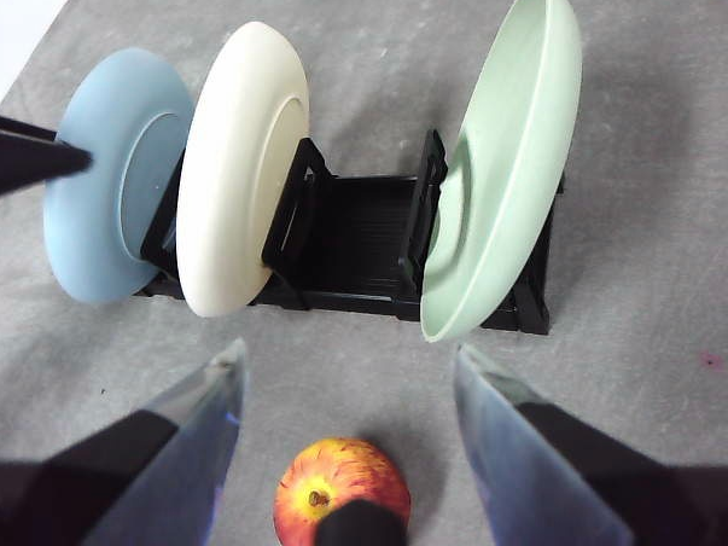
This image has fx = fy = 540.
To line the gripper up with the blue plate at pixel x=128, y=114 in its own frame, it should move 15cm left and 3cm up.
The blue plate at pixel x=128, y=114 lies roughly 30cm from the fingertips.
